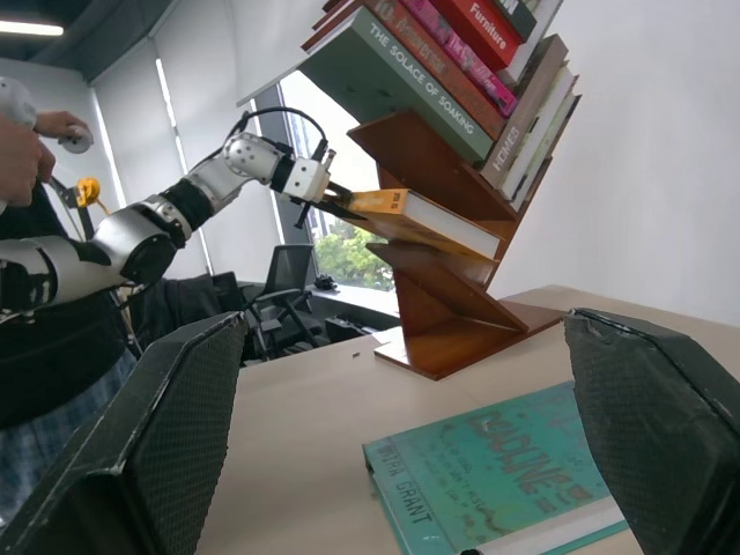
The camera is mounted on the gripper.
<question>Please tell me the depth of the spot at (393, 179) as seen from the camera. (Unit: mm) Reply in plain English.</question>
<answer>Estimated at 691 mm.</answer>
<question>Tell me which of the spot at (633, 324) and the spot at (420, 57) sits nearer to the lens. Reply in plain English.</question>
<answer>the spot at (633, 324)</answer>
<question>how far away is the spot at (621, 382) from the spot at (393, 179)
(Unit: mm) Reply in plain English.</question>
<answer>That's roughly 635 mm.</answer>
